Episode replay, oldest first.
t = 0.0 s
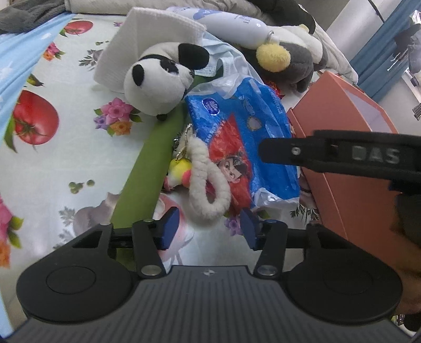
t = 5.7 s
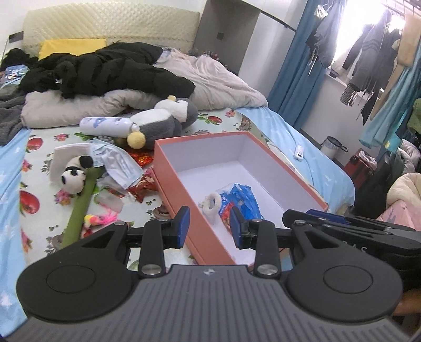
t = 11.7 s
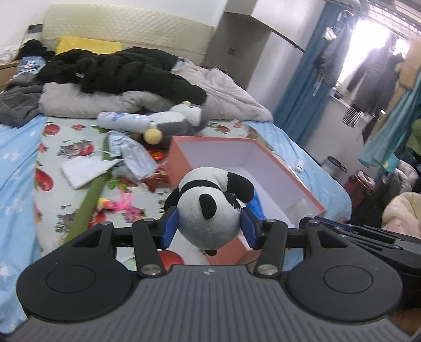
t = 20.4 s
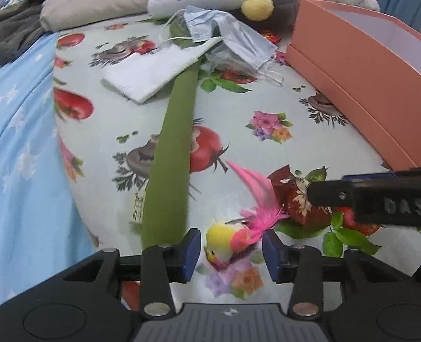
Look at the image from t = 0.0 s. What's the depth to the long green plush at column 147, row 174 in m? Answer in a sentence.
The scene depth at the long green plush at column 147, row 174 is 0.17m.
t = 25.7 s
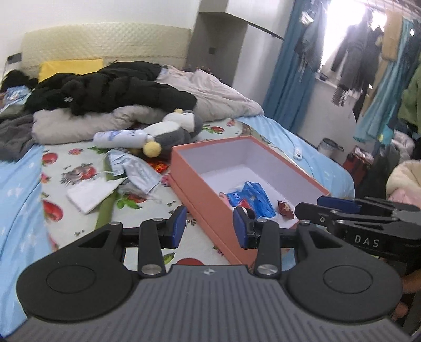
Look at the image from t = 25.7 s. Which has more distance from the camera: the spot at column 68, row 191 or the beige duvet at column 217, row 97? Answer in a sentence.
Checking the beige duvet at column 217, row 97 against the spot at column 68, row 191, the farther from the camera turns out to be the beige duvet at column 217, row 97.
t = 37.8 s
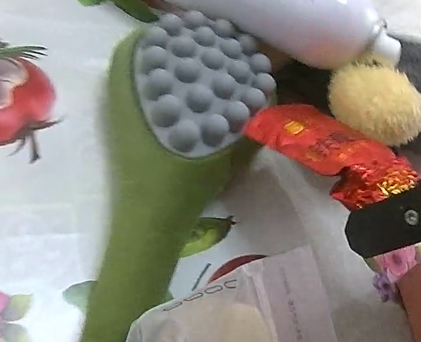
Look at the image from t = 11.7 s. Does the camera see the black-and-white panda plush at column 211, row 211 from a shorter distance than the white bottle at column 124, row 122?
yes
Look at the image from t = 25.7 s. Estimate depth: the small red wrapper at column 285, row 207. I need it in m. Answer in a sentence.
The z-distance from the camera to the small red wrapper at column 285, row 207 is 0.54m.
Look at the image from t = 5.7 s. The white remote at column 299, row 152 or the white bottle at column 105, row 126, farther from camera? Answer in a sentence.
Checking the white remote at column 299, row 152 against the white bottle at column 105, row 126, the farther from the camera turns out to be the white remote.
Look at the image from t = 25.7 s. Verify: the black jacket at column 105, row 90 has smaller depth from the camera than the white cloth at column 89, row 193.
no
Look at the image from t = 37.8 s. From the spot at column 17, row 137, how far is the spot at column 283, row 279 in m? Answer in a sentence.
Measured point to point, the spot at column 17, row 137 and the spot at column 283, row 279 are 0.17m apart.
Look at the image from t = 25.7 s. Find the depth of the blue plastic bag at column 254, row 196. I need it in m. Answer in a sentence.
The distance between the lens and the blue plastic bag at column 254, row 196 is 0.54m.
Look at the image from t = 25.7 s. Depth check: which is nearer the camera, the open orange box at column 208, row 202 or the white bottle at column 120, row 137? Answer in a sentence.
Of the white bottle at column 120, row 137 and the open orange box at column 208, row 202, the one nearer the lens is the open orange box.
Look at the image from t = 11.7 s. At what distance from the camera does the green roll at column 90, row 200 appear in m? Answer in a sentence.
The camera is separated from the green roll at column 90, row 200 by 0.38m.
